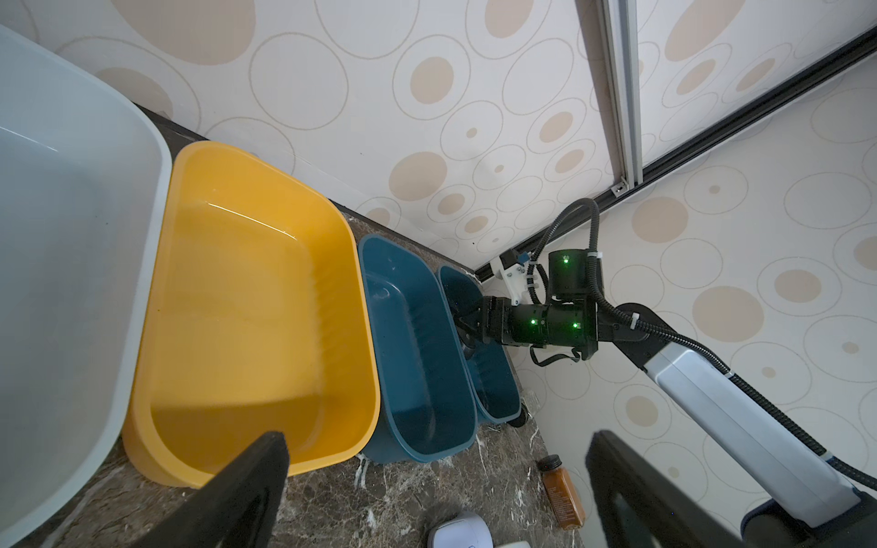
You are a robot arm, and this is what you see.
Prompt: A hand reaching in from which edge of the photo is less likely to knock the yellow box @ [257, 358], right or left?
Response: Right

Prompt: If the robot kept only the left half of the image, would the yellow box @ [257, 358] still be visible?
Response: Yes

